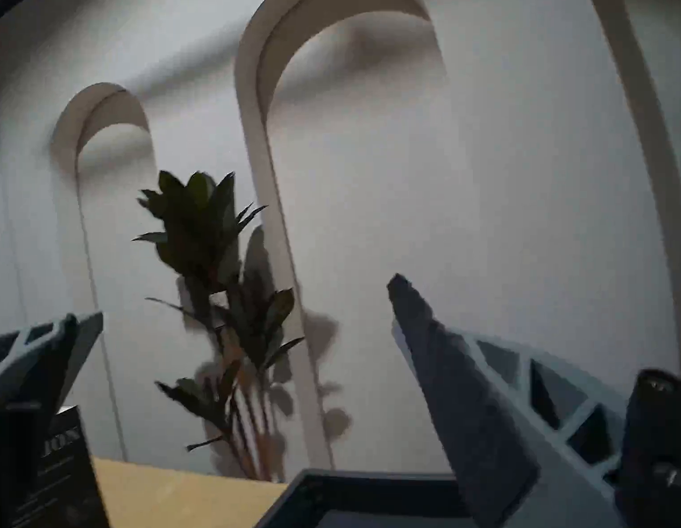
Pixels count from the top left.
- more distant: point (83,179) or point (300,379): Point (83,179)
- more distant: point (103,432) or point (611,349): Point (103,432)
- nearer of point (234,464) and point (390,483): Point (390,483)
- point (84,290) depth: 225 centimeters
- line length point (83,179) to point (234,464): 175 centimeters
